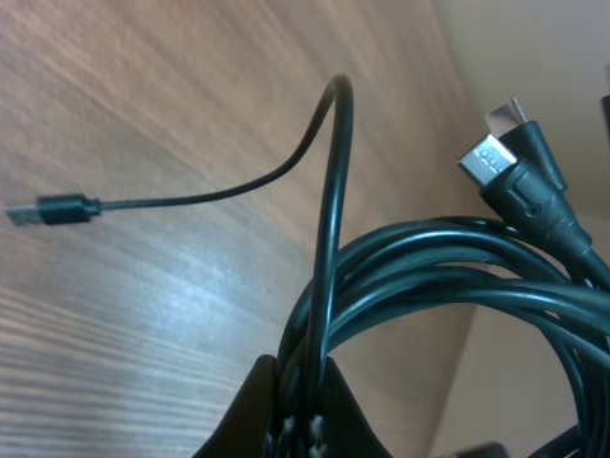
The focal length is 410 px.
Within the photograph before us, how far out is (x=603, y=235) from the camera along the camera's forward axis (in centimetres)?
86.9

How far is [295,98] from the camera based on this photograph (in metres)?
0.382

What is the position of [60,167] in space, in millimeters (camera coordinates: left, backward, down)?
(146, -241, -37)

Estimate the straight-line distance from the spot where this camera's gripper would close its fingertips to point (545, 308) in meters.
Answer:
0.061

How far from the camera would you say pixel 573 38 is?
1.765ft

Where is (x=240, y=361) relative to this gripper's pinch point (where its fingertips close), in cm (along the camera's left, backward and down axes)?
(5.8, -28.9, 9.0)

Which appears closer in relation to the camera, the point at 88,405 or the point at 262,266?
the point at 88,405

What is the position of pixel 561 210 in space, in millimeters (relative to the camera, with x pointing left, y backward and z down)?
(-62, -99, -4)

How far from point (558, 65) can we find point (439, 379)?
59.0cm

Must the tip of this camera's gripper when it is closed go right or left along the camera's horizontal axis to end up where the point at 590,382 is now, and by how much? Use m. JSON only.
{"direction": "right", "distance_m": 0.080}

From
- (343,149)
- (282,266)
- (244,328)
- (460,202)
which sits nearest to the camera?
(343,149)

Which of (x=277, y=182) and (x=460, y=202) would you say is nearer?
(x=277, y=182)

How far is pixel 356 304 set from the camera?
0.319ft

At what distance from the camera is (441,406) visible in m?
0.865

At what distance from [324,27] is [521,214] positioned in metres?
0.353

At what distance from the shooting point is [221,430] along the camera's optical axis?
0.199 feet

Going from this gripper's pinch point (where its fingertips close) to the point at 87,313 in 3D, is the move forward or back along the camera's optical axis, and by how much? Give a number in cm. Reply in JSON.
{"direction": "forward", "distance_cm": 17.2}

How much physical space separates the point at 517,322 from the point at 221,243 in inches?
30.53

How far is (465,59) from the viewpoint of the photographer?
0.638 meters

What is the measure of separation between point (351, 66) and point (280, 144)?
134 mm

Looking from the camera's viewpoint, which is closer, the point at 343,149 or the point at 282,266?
the point at 343,149

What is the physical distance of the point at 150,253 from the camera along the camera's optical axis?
0.969 feet

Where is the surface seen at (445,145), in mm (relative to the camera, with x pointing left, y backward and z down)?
(-221, -653, -131)

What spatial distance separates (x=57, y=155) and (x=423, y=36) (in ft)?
1.564

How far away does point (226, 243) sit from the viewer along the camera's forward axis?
0.348 meters

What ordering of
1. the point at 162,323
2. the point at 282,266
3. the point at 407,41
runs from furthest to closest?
1. the point at 407,41
2. the point at 282,266
3. the point at 162,323

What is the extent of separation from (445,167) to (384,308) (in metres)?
0.615
